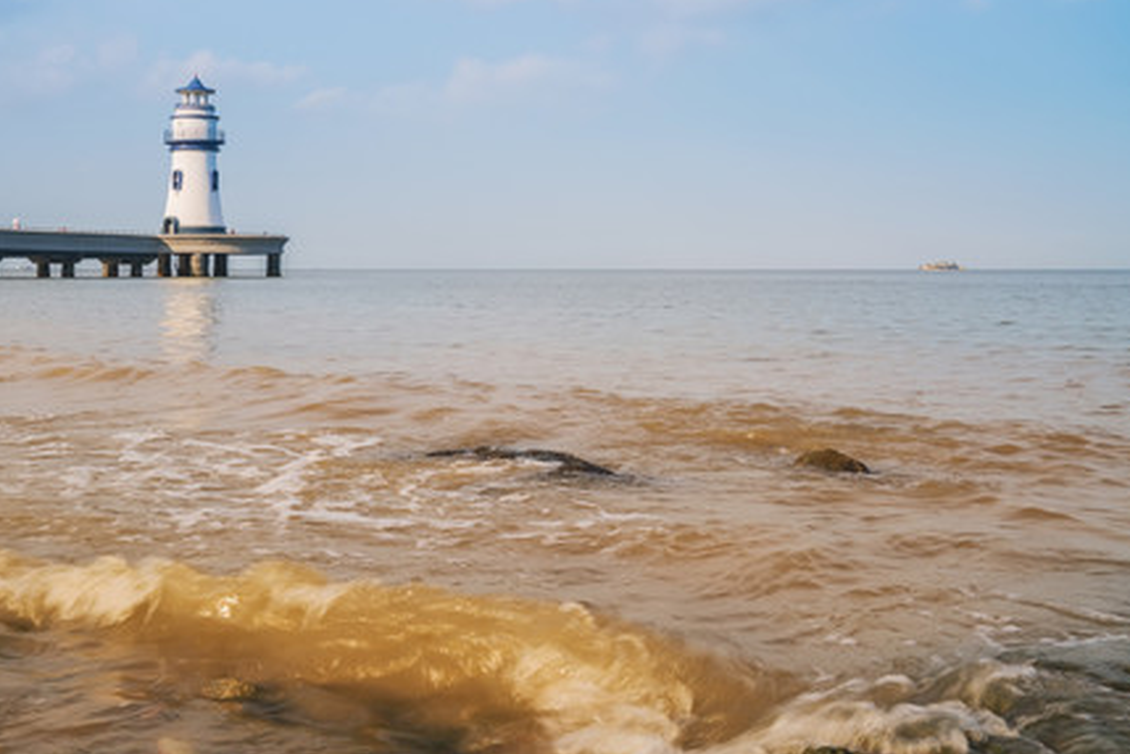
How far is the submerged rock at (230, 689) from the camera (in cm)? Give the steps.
Endpoints: (202, 689), (258, 689)
Physical size ≈ 18.5 cm
Size in pixels = 258 - 202 = 56 px
Focal length ≈ 1090 px
Depth = focal length × physical size / size in pixels = 1090 × 18.5 / 56 = 360.1 cm
